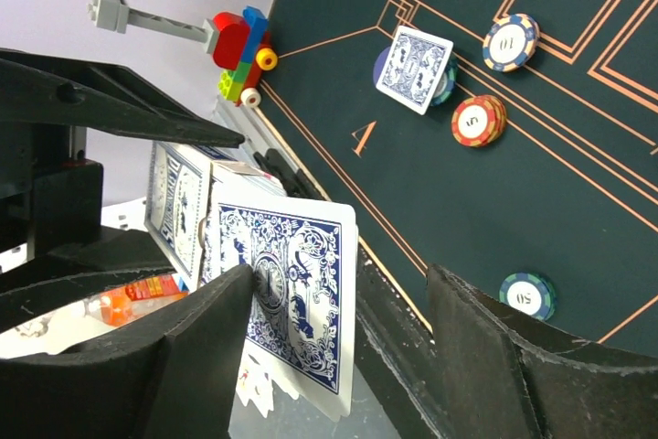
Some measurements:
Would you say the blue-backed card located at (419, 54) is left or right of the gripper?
right

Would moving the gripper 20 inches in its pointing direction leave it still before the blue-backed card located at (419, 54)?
no

